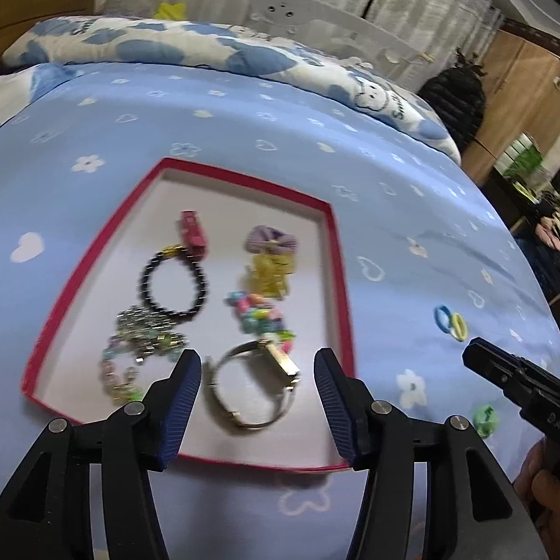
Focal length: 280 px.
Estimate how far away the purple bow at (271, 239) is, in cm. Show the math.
True size ≈ 4.9 cm
Endpoints: (246, 238), (296, 241)
Apparent size = √((296 - 246)² + (241 - 238)²) = 50 px
Distance from the camera = focal length × true size / apparent size = 280 × 4.9 / 50 = 27.4 cm
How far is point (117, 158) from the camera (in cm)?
30.2
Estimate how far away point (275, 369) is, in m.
0.187
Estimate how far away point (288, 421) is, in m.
0.176
